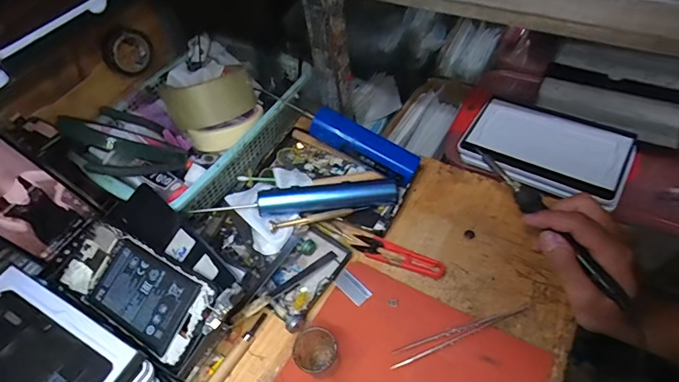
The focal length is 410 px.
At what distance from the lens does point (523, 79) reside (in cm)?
57.2

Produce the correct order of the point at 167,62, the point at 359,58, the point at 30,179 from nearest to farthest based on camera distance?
the point at 30,179 → the point at 167,62 → the point at 359,58

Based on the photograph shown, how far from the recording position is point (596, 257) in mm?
347

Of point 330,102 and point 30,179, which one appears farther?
point 330,102

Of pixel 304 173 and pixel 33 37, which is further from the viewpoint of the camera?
pixel 304 173

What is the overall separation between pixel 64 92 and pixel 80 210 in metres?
0.147

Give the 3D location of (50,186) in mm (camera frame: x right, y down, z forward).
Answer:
(-269, -4, 384)

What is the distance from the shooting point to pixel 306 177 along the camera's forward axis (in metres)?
0.501

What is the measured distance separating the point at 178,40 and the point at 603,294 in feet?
1.847

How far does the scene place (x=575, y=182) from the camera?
439 millimetres

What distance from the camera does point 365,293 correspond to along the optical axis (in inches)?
16.13

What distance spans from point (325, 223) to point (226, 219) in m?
0.114

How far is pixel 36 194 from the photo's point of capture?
0.379 m

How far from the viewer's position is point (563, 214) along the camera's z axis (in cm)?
35.9

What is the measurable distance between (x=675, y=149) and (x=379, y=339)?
38.9 centimetres

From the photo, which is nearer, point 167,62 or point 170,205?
point 170,205

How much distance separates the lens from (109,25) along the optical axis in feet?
1.524

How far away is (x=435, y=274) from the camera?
414 millimetres

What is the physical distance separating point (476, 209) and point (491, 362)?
160mm

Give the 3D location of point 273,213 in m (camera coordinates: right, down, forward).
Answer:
(-0.072, 0.025, 0.453)

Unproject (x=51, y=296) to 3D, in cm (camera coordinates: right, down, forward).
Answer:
(-24.7, 9.0, 35.5)

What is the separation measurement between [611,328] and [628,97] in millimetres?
294

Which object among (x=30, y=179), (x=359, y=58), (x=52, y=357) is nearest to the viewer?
(x=52, y=357)
